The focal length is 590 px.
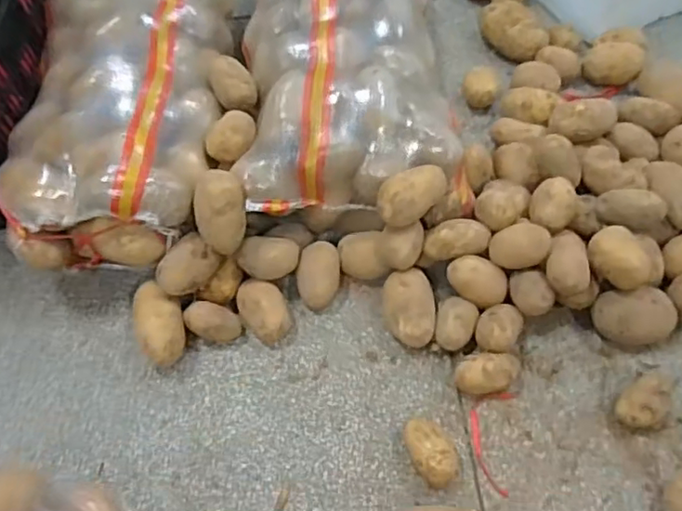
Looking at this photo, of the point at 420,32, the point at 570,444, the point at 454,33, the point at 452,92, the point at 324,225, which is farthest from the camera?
the point at 454,33

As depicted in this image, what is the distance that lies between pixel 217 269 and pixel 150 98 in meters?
0.275

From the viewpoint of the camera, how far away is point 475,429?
2.560ft

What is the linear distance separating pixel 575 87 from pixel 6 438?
3.586ft

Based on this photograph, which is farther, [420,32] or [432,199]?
[420,32]

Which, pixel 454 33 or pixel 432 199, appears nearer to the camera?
pixel 432 199

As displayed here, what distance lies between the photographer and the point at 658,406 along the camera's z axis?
28.85 inches

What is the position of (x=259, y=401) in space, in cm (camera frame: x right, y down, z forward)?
(-11.3, 20.3, 82.4)

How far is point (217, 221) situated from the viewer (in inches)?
31.22

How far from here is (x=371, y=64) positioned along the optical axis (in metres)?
0.860

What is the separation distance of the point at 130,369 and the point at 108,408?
0.061 meters

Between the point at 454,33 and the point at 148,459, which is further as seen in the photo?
the point at 454,33

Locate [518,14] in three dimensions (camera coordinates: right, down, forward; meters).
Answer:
(0.327, -0.445, 1.096)

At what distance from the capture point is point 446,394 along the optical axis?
812 mm

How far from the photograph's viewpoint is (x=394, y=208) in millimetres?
798

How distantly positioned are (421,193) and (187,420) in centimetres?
44.5

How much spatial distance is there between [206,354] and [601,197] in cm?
61.4

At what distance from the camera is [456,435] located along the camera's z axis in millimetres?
782

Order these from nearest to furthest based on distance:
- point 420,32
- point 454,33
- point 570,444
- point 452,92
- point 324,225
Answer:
point 570,444 < point 324,225 < point 420,32 < point 452,92 < point 454,33

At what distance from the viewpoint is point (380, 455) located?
77.0cm

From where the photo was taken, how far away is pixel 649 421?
0.733m

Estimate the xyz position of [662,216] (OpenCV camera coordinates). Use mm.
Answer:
(456, -56, 842)

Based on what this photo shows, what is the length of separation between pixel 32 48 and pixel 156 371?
2.024ft
